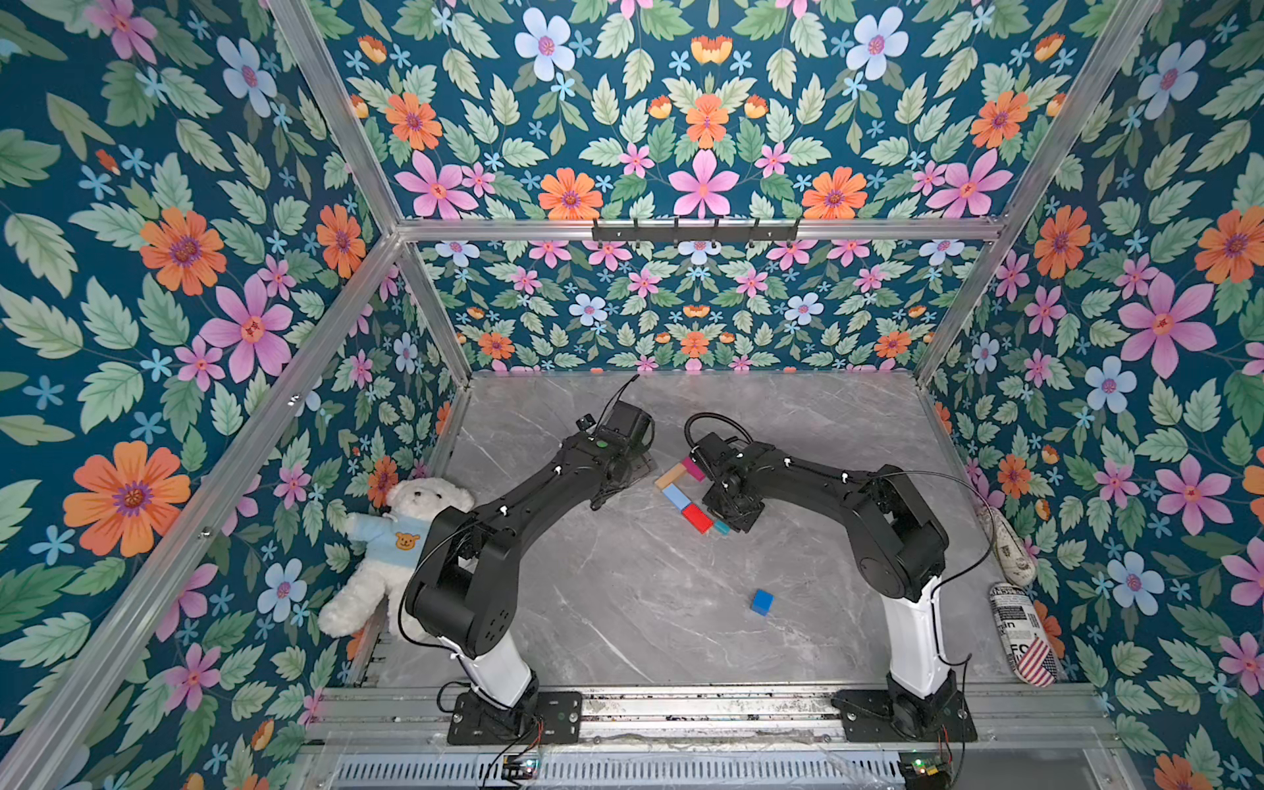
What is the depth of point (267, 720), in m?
0.680
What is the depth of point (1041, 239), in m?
0.883
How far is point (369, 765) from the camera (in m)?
0.717
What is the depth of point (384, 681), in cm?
79.4
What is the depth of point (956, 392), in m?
1.137
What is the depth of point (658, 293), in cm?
109.0
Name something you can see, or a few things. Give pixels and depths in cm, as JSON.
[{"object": "wooden block", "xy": [661, 484], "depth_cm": 101.4}, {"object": "black hook rail", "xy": [677, 234], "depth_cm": 93.3}]
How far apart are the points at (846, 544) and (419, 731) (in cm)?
70.4
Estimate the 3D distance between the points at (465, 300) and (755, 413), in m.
0.717
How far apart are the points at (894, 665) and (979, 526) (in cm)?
47.1
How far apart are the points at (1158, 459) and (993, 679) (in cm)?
42.2
